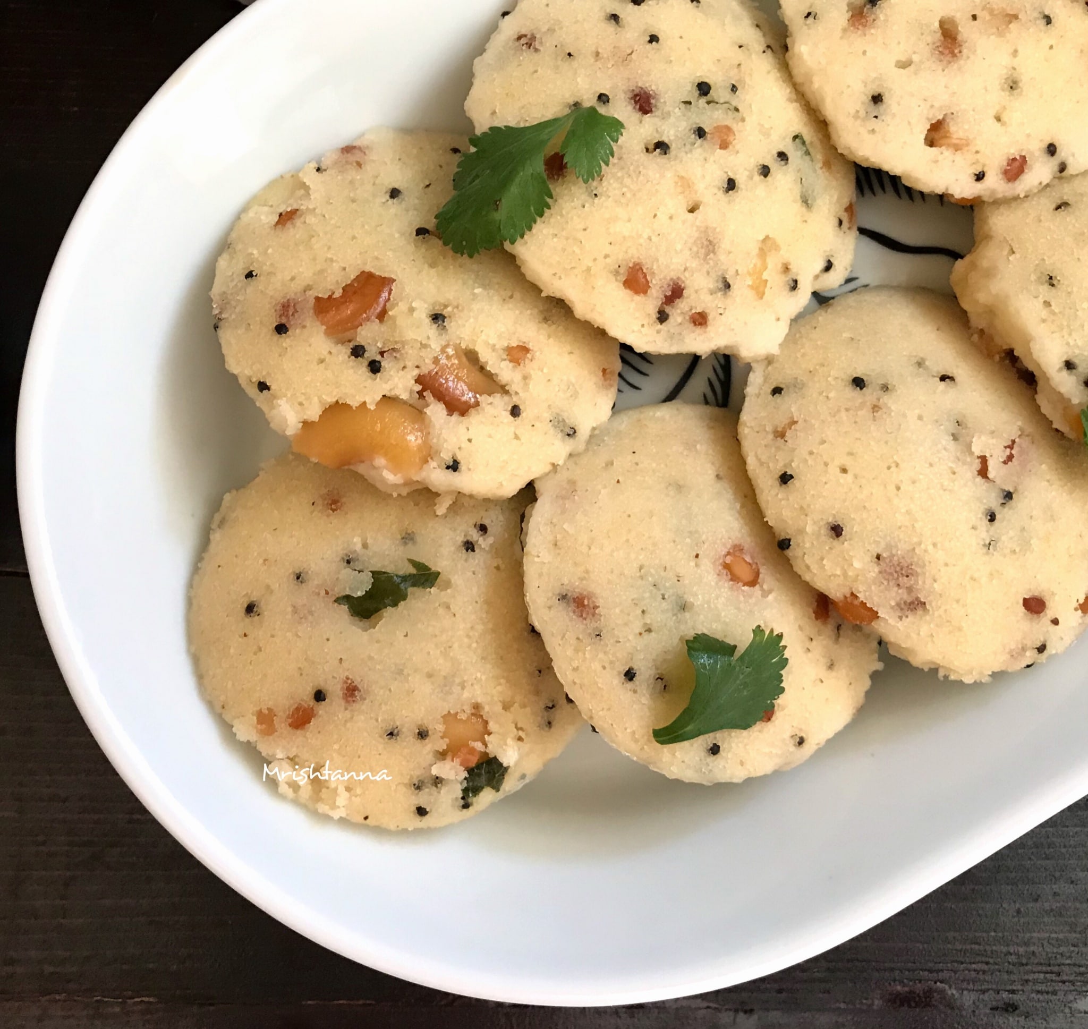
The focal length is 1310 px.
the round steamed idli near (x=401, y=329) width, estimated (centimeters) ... 7
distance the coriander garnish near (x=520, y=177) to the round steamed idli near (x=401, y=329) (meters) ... 0.03
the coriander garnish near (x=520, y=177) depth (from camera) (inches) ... 8
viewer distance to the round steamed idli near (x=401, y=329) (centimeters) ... 22
